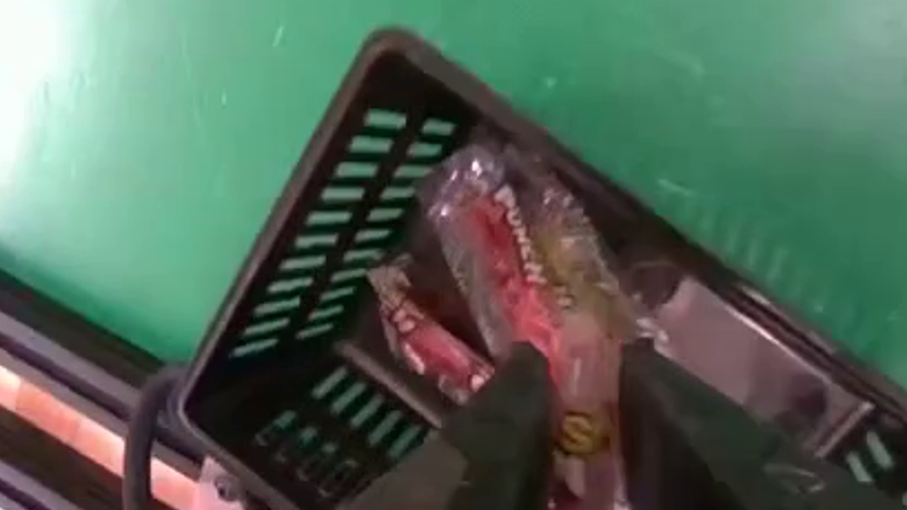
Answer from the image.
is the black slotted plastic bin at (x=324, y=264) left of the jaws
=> yes
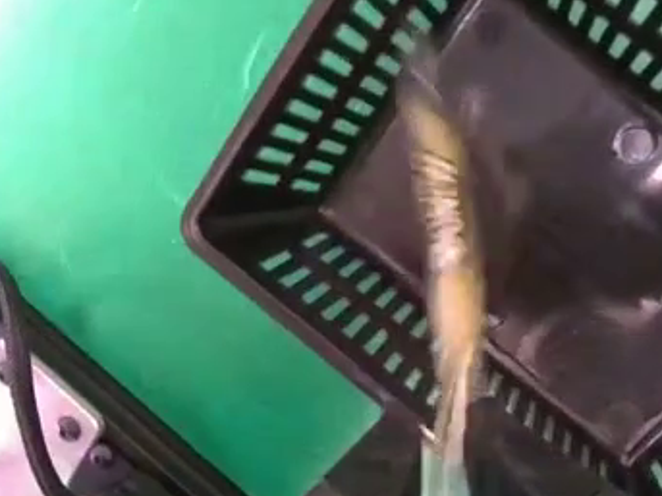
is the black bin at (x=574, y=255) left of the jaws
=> no
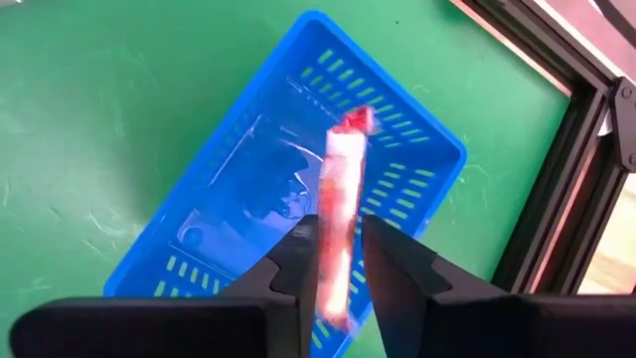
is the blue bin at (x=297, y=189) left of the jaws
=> yes
